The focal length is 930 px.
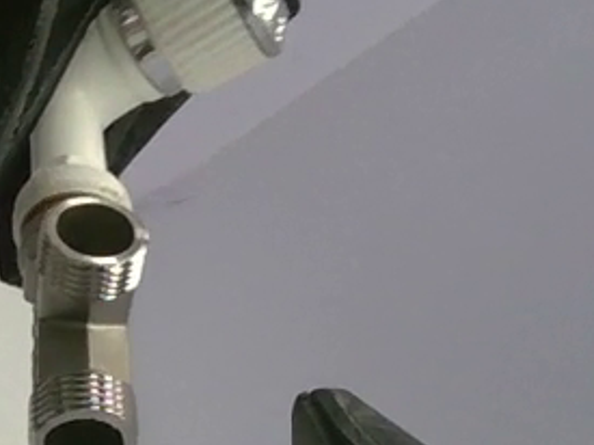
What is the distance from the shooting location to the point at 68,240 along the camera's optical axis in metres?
0.193

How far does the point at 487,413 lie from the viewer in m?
0.782

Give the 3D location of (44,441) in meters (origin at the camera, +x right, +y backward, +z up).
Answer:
(-0.047, -0.166, -0.041)

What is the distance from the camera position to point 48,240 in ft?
0.606

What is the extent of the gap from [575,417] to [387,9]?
43.1 cm

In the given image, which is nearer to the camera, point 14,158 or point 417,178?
point 14,158

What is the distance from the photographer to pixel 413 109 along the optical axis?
938mm

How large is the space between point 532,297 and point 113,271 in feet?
2.166

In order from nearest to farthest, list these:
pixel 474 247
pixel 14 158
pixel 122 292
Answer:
pixel 122 292, pixel 14 158, pixel 474 247

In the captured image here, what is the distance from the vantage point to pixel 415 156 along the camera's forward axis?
3.004 feet

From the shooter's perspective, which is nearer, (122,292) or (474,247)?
(122,292)

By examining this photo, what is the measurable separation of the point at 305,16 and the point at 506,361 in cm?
37.9

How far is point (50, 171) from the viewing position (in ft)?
0.675

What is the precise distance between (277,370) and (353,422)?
78.7 cm

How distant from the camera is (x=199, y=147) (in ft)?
3.380

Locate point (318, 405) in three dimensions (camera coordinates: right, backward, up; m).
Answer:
(0.003, -0.134, -0.026)

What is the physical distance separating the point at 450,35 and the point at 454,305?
278 millimetres

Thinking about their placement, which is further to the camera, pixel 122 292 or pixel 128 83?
pixel 128 83

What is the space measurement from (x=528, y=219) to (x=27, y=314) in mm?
511

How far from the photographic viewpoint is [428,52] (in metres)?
0.957

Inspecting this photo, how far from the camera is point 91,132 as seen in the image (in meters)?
0.227

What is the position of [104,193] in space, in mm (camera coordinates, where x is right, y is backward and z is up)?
(-42, -202, 6)

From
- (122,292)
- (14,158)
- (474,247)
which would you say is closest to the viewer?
(122,292)
